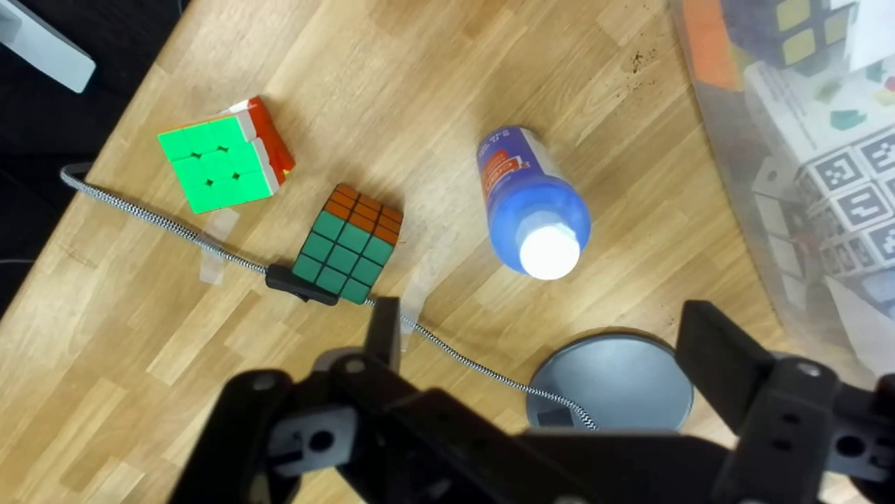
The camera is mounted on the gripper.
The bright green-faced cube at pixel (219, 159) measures 5.8 cm across.
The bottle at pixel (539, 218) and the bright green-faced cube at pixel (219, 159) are 20.9 cm apart.
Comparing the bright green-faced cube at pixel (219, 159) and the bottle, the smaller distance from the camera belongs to the bottle.
